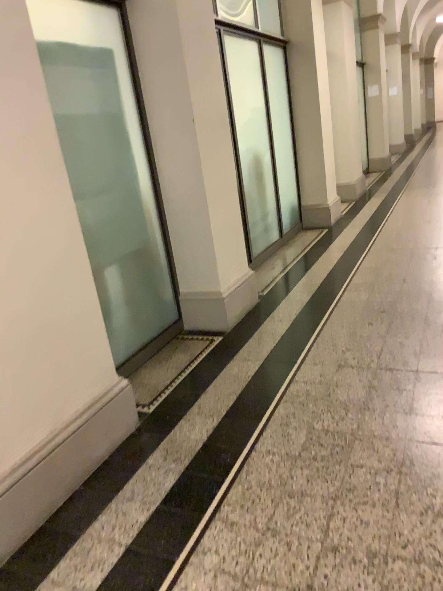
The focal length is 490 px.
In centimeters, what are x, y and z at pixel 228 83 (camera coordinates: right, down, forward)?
(7, -183, 437)

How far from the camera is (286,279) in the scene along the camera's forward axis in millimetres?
4352

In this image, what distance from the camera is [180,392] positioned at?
8.88ft

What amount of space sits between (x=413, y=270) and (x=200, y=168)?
78.6 inches

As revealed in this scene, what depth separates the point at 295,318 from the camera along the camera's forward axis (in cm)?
348

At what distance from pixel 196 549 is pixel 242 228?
9.48 ft

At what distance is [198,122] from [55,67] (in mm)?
987

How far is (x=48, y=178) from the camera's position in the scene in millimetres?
1979

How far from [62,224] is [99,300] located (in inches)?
32.5

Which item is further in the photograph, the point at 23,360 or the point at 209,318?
the point at 209,318

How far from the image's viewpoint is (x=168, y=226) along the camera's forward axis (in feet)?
11.1

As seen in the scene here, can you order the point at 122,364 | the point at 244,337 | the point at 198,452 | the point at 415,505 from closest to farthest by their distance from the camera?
the point at 415,505 → the point at 198,452 → the point at 122,364 → the point at 244,337

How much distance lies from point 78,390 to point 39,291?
0.49 meters

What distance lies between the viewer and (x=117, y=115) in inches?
118

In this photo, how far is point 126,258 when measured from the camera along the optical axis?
3.07 m

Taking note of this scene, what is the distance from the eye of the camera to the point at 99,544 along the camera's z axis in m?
1.74

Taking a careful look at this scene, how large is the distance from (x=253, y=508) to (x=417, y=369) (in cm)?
125

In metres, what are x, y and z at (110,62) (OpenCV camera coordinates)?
(-0.65, -1.35, 2.93)

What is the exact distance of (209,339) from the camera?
3.40 m

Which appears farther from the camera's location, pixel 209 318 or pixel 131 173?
pixel 209 318

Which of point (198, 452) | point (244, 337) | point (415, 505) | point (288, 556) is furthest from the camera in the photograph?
point (244, 337)

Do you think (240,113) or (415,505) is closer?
(415,505)

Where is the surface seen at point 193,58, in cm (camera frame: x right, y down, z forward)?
(-17, -145, 308)
